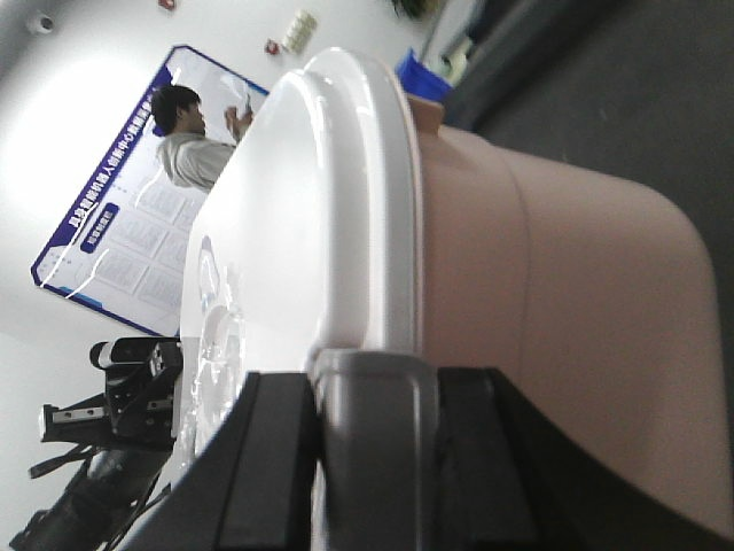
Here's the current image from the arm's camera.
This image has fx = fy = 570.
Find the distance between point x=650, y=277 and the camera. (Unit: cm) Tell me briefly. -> 16.6 cm, roughly.
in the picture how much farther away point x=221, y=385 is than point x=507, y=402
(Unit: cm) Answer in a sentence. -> My estimate is 10.1 cm.
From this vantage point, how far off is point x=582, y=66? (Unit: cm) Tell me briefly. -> Estimated at 72.1 cm.
